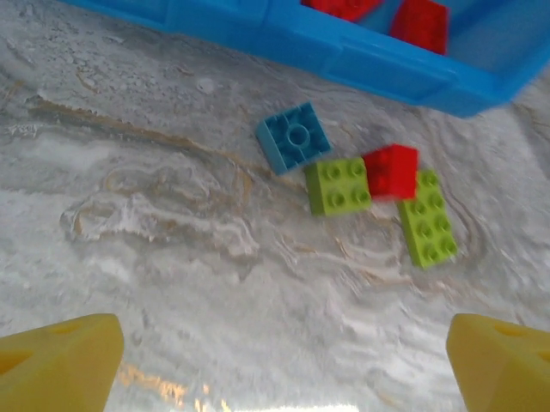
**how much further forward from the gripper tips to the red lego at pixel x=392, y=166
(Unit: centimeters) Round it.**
12 cm.

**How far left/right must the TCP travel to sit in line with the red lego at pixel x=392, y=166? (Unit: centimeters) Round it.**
Right by 6 cm.

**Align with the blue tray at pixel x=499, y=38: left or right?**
Right.

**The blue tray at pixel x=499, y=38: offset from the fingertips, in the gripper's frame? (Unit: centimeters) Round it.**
Right by 13 cm, up by 8 cm, forward by 15 cm.

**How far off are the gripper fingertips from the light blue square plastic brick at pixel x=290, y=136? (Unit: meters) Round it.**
0.13 m.

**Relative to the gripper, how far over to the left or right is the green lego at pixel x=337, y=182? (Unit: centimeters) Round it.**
Right by 3 cm.

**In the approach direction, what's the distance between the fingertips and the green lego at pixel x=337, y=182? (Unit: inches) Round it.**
5 in.

